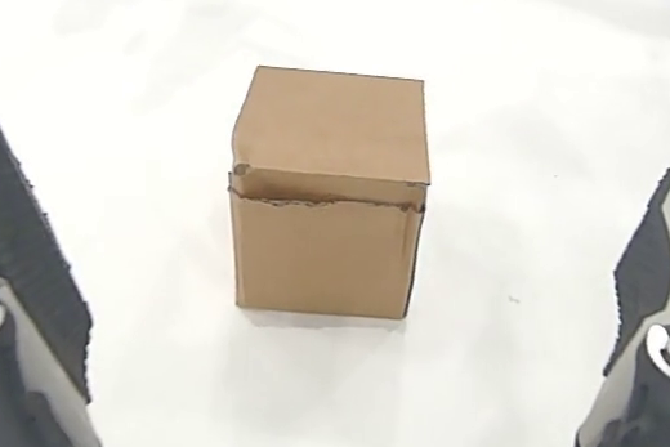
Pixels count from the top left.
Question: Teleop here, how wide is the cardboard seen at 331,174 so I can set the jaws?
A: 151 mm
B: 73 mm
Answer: B

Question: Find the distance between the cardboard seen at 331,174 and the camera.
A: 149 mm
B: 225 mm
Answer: B

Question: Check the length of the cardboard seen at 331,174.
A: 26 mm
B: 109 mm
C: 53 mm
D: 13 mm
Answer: B

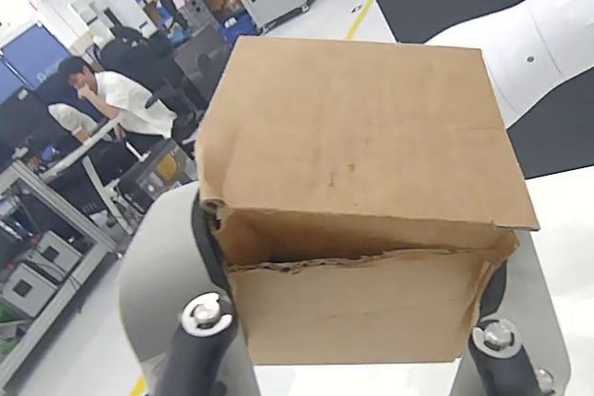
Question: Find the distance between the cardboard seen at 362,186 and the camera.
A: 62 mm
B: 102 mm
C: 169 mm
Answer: B

